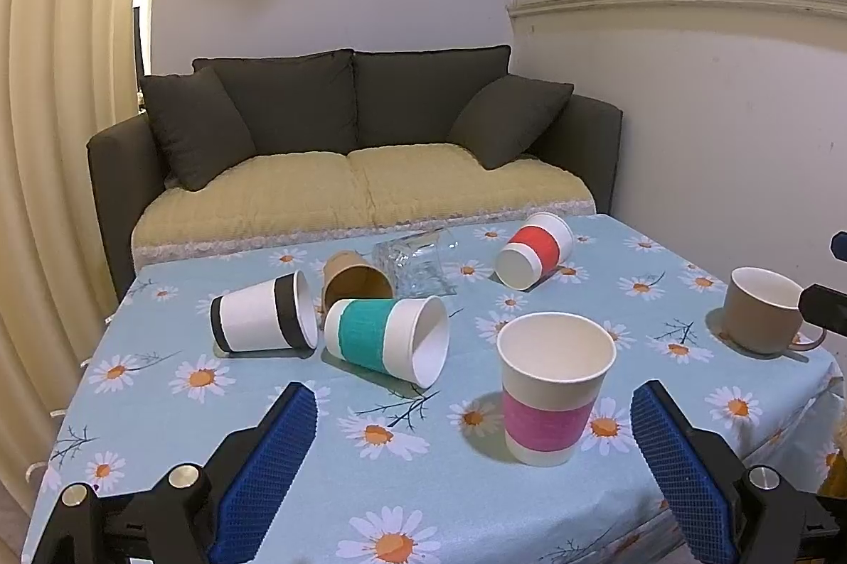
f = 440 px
Question: Which piece, left or right, would the pink-banded paper cup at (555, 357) land in if the picture were sliced top to bottom at a point between the tan mug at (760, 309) and the pink-banded paper cup?
Answer: left

Question: In 'from the camera, the pink-banded paper cup is on the ___ of the tan mug', which option is incorrect, right or left?
Answer: right

